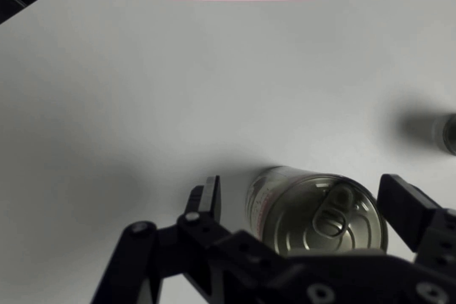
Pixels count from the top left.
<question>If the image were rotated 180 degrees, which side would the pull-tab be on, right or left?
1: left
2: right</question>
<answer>1</answer>
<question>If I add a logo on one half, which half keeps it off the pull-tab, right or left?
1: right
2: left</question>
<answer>2</answer>
